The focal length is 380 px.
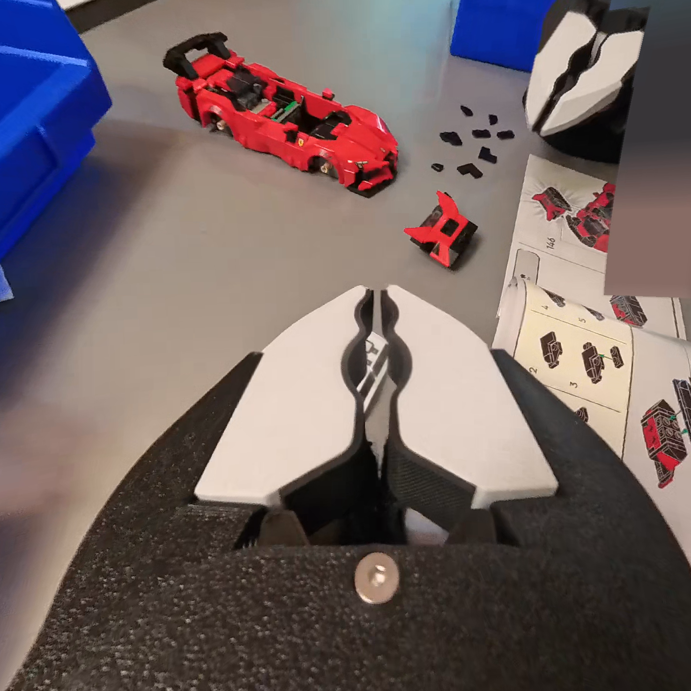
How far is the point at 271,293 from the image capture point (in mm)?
229

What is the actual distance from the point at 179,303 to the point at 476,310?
7.00 inches

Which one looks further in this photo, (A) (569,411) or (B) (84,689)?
(A) (569,411)

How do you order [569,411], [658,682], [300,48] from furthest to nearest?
[300,48]
[569,411]
[658,682]

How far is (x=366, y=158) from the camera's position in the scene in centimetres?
26.1

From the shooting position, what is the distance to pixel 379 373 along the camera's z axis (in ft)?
0.68

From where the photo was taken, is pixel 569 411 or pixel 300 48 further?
pixel 300 48

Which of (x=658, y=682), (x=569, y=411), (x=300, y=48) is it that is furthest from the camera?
(x=300, y=48)

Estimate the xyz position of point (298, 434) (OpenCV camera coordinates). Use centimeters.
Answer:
(-0.9, 1.7, 7.7)

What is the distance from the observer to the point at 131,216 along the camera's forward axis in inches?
9.74

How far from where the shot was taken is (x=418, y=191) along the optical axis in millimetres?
283

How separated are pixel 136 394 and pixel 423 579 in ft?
0.60

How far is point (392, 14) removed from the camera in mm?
433

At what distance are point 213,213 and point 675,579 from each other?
0.893 feet

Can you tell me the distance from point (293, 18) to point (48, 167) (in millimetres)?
349

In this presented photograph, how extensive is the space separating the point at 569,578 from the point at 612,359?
180 mm

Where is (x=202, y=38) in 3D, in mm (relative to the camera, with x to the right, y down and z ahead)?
(-107, -235, 278)

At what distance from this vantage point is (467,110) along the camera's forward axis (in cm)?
34.1

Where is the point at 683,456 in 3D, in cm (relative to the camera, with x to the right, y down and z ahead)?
(16.5, 5.3, 17.4)

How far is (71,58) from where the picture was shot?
8.67 inches

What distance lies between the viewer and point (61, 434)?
0.18 metres

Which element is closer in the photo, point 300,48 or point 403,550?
point 403,550

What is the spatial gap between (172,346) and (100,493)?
0.07 meters
